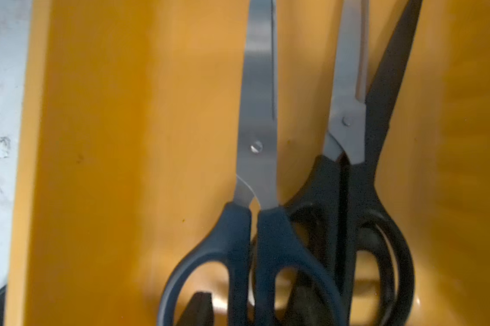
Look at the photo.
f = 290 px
Which way is the large black-handled scissors at x=335, y=205 from the gripper, left or right? Return JSON.
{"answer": "right"}
What would it take, sideways and vertically, for the arm to point at the blue-handled scissors at x=281, y=249? Report lengths in cm. Return JSON. Count left and up as positive.
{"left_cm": -1.0, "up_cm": 2.2}
How far should the fingers shift up or down, in the wrist frame, to be in line with the large black-handled scissors at x=335, y=205? Report lengths in cm. Return JSON. Use signs: + is up.
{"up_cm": 0.6}
